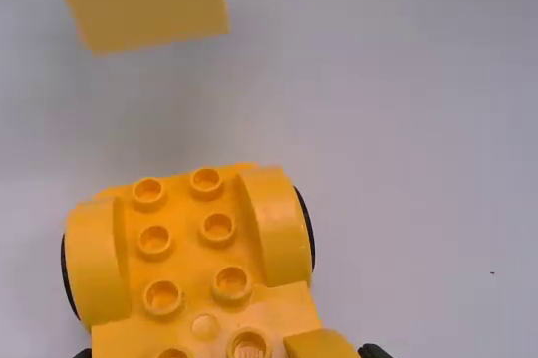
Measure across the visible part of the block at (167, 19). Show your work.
Physical span ~ 3.3 cm
Edges: (75, 19), (229, 19)
Apparent span = 229 - 75 = 154 px
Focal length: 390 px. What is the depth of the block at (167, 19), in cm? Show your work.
Distance = focal length * physical span / apparent span = 390 * 3.3 / 154 = 8.4 cm
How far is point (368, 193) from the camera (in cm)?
13.6
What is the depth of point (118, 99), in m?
0.169
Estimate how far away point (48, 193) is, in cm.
14.0
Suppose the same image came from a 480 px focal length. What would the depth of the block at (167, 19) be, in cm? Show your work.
Distance = focal length * physical span / apparent span = 480 * 3.3 / 154 = 10.3 cm
